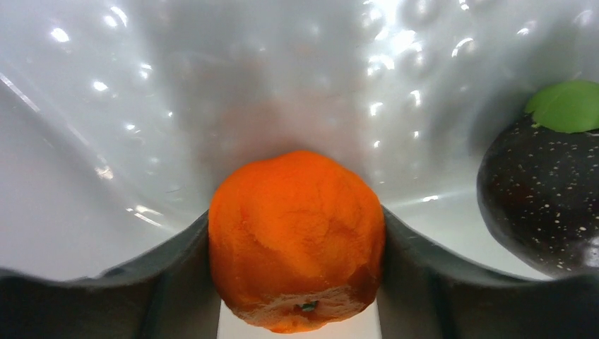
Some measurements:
In this image, which is closer: the spot at pixel (128,231) or the spot at pixel (299,122)? Use a full sentence.
Answer:
Comparing the spot at pixel (128,231) with the spot at pixel (299,122), the nearer to the camera is the spot at pixel (299,122).
Which would the camera see as farther away: the spot at pixel (39,176) or the spot at pixel (165,320)? Use a full sentence.
Answer:
Comparing the spot at pixel (165,320) and the spot at pixel (39,176), the more distant object is the spot at pixel (39,176).
Depth of the spot at pixel (325,209) from the viewer? Use a full sentence.
Answer:
The distance between the lens and the spot at pixel (325,209) is 0.100m.
Relative to the camera, is the spot at pixel (287,173) nearer than the spot at pixel (451,304)? (yes/no)
Answer:
No
Report the point-to-point distance between the spot at pixel (287,173) and the spot at pixel (451,304). Use a full sentence.
Answer:
Measured in 3D, the distance from the spot at pixel (287,173) to the spot at pixel (451,304) is 0.064m.
